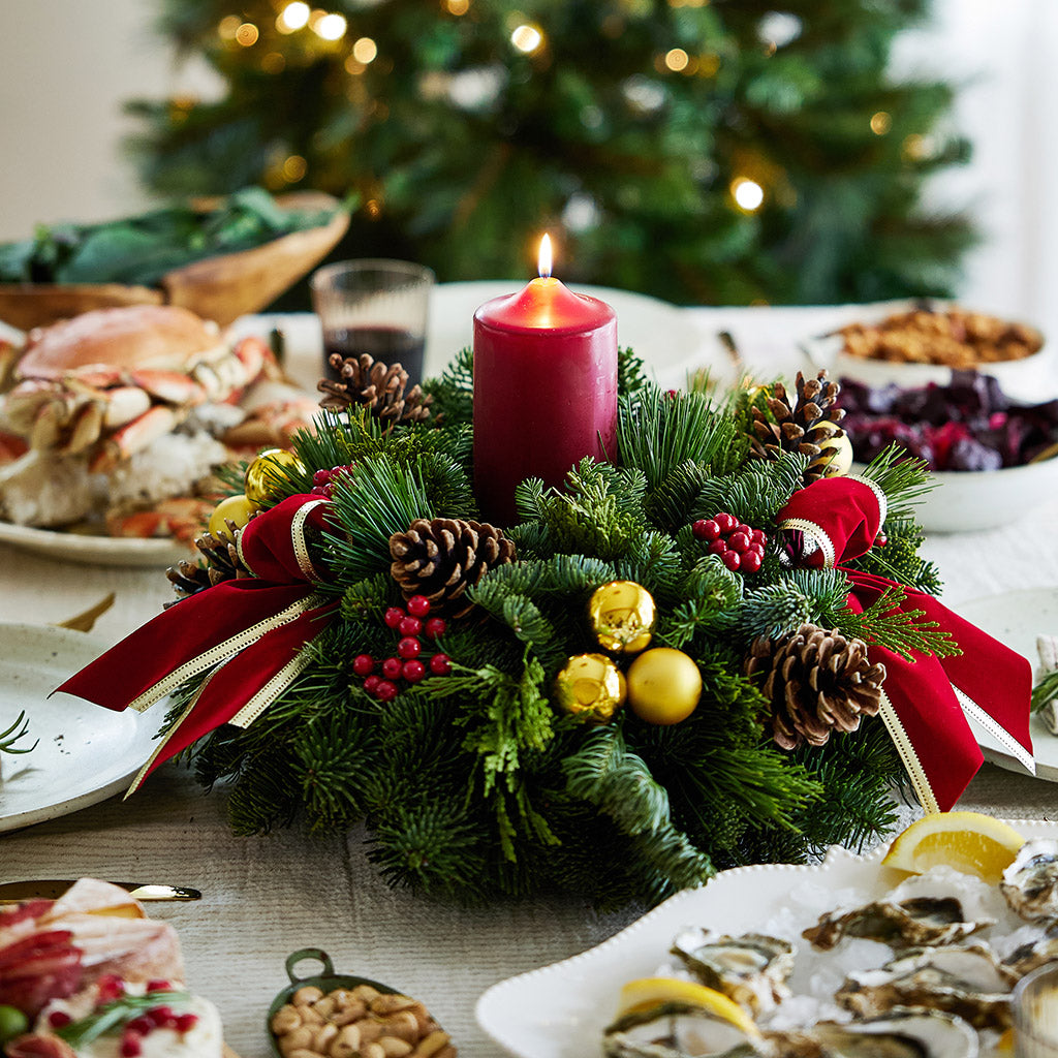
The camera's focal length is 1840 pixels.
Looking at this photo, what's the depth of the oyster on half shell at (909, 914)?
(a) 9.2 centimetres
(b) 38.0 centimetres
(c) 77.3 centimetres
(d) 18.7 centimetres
(c)
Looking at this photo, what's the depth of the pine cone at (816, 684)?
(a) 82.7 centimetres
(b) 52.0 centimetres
(a)
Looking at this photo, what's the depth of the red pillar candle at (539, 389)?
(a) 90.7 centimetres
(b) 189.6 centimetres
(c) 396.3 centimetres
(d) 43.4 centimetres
(a)
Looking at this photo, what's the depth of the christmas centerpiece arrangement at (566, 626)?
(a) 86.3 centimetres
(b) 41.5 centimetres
(a)
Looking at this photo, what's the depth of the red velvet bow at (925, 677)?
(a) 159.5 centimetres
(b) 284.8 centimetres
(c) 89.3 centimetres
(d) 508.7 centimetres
(c)
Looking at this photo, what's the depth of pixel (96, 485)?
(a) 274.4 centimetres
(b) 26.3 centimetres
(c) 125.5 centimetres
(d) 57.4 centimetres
(c)
